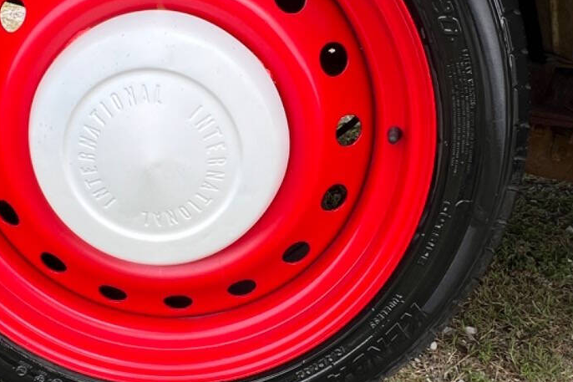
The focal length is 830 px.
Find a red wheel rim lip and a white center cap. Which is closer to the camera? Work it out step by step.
Red wheel rim lip: at (90, 320), depth ≈ 89.7 cm
White center cap: at (159, 138), depth ≈ 78.9 cm
Comparison: 78.9 < 89.7
Closer to the camera: white center cap
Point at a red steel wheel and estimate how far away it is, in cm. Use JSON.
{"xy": [159, 119], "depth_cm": 78.7}
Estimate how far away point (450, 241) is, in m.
0.805
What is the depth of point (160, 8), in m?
0.794
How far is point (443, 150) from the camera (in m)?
0.788
